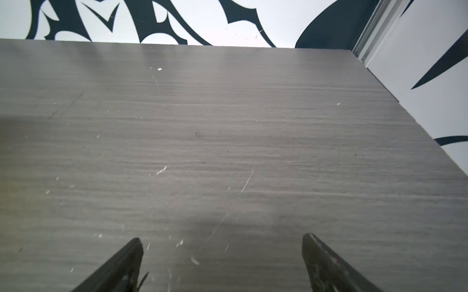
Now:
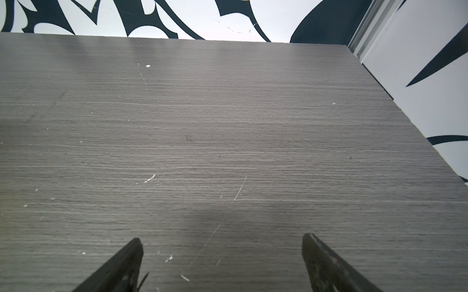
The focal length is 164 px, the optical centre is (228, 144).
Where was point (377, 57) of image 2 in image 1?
[381, 62]
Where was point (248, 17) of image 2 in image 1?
[254, 25]
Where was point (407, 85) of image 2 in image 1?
[412, 87]
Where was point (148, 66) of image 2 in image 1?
[159, 69]
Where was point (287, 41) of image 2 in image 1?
[292, 47]
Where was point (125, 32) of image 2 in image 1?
[138, 39]
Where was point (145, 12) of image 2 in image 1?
[158, 21]
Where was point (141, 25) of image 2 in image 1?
[153, 32]
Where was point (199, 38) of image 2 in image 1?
[208, 44]
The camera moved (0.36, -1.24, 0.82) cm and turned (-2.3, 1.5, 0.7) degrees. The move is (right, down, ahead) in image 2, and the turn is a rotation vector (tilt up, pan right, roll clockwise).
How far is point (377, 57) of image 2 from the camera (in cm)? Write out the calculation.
Same point in image 1: (381, 62)
Lens distortion: small, but non-square pixels can throw off triangulation
Depth ~ 34.0 cm
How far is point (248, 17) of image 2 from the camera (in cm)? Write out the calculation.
Same point in image 1: (254, 25)
Lens distortion: small, but non-square pixels can throw off triangulation
Depth ~ 35.3 cm
